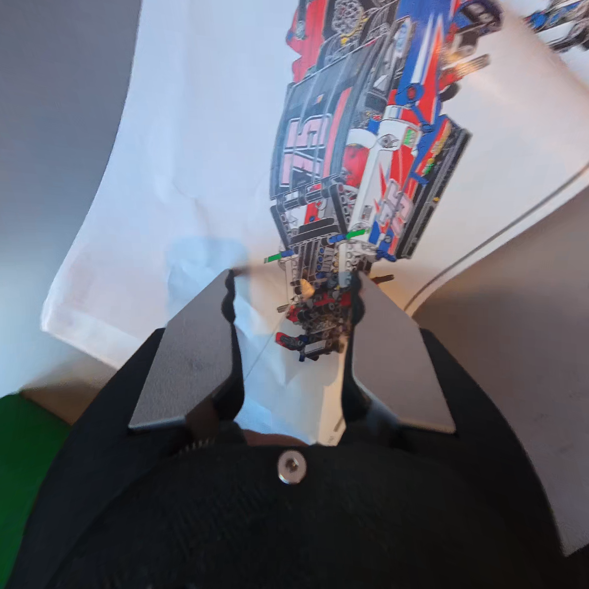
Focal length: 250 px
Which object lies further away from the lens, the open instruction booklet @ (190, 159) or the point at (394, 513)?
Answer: open instruction booklet @ (190, 159)
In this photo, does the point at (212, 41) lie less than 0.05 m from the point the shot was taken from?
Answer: No
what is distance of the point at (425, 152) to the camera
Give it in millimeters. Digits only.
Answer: 116
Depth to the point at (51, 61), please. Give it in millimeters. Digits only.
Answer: 129
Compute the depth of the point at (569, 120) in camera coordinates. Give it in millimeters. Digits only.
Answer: 113
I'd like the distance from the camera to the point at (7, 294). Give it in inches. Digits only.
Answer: 6.2
